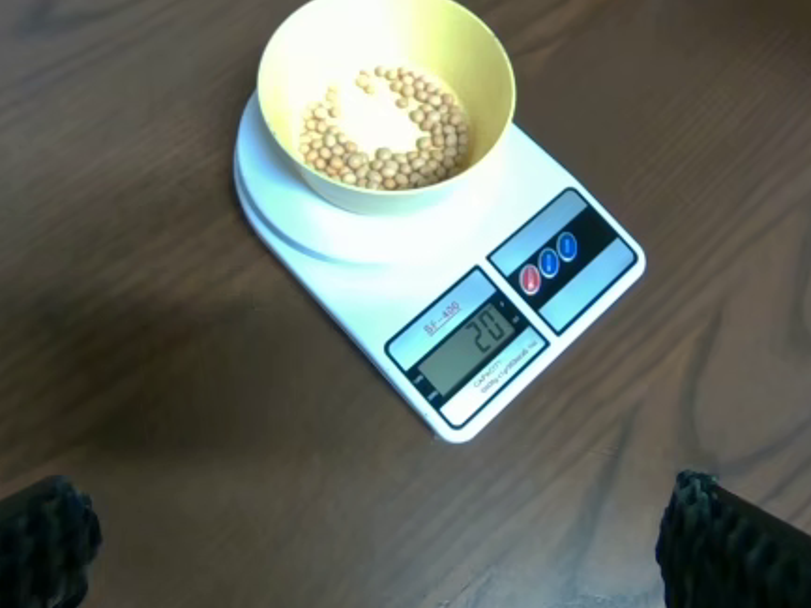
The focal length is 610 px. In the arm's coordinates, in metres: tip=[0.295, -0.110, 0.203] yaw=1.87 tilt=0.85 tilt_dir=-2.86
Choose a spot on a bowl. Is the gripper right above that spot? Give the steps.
Bowl: pixel (392, 25)
Spot straight below the gripper: (373, 540)
Gap right in the picture ≈ 0.006 m
Gap up in the picture ≈ 0.244 m
Picture right, in the arm's axes = (cos(yaw), sin(yaw)) = (cos(1.87), sin(1.87)) = (-0.295, 0.956)
Picture up, in the arm's axes = (-sin(yaw), cos(yaw)) = (-0.956, -0.295)
Move = gap right · picture right + gap up · picture up = 0.006 · (-0.295, 0.956) + 0.244 · (-0.956, -0.295) = (-0.235, -0.066) m
Goal = tip + move = (0.295, -0.110) + (-0.235, -0.066) = (0.060, -0.176) m
Length of the move = √((-0.235)² + (-0.066)²) = 0.244 m
Lined up (within 0.02 m)? 0.244 ≥ 0.02, so no
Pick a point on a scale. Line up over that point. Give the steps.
Scale: pixel (463, 287)
Spot straight below the gripper: (373, 540)
Gap right in the picture ≈ 0.045 m
Gap up in the picture ≈ 0.122 m
Picture right, in the arm's axes = (cos(yaw), sin(yaw)) = (cos(1.87), sin(1.87)) = (-0.295, 0.956)
Picture up, in the arm's axes = (-sin(yaw), cos(yaw)) = (-0.956, -0.295)
Move = gap right · picture right + gap up · picture up = 0.045 · (-0.295, 0.956) + 0.122 · (-0.956, -0.295) = (-0.130, 0.007) m
Goal = tip + move = (0.295, -0.110) + (-0.130, 0.007) = (0.165, -0.103) m
Length of the move = √((-0.130)² + 0.007²) = 0.130 m
Lined up before moving (within 0.02 m)? 0.130 ≥ 0.02, so no
